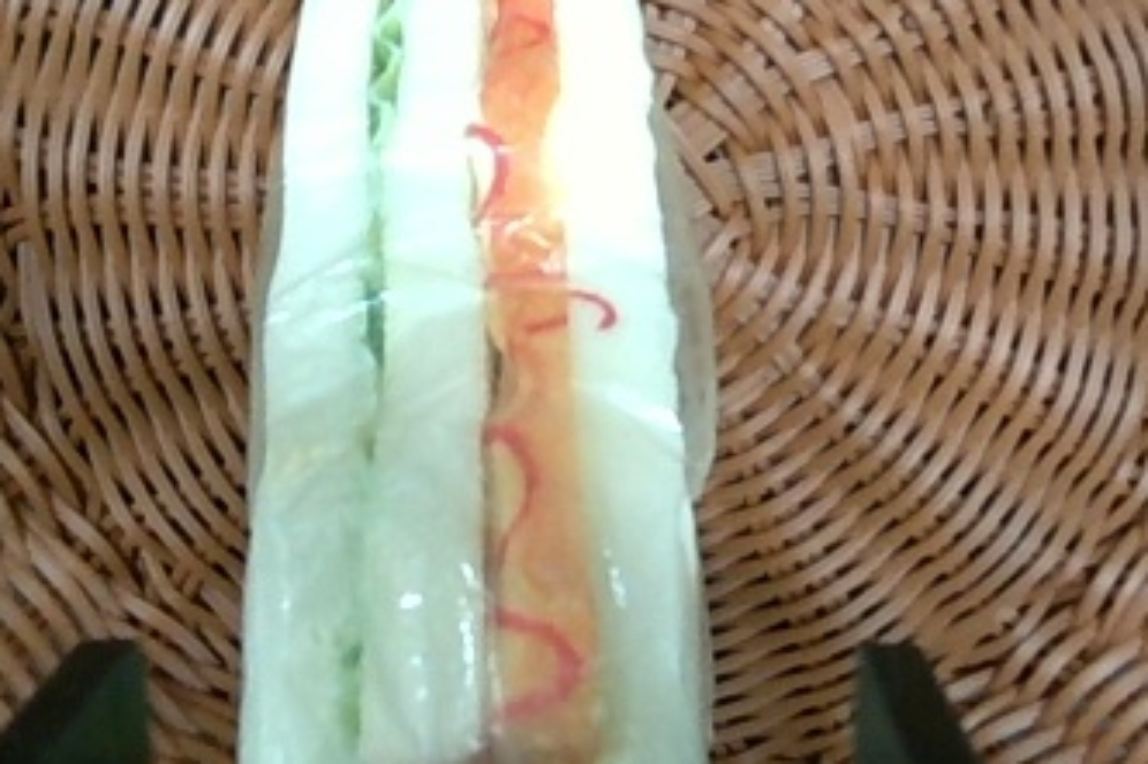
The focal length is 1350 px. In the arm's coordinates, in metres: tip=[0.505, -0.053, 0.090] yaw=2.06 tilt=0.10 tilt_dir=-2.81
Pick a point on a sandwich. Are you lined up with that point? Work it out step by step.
Sandwich: pixel (482, 437)
Spot straight below the gripper: (511, 678)
Error right in the image: about -0.002 m
Error up in the image: about 0.033 m
Image right, in the arm's axes = (cos(yaw), sin(yaw)) = (cos(2.06), sin(2.06)) = (-0.470, 0.883)
Image up, in the arm's axes = (-sin(yaw), cos(yaw)) = (-0.883, -0.470)
Move = error right * image right + error up * image up = -0.002 * (-0.470, 0.883) + 0.033 * (-0.883, -0.470) = (-0.028, -0.017) m
Target = tip + move = (0.505, -0.053) + (-0.028, -0.017) = (0.477, -0.070) m
Length of the move = sqrt((-0.028)^2 + (-0.017)^2) = 0.033 m
Lined up (within 0.02 m)? 0.033 >= 0.02, so no
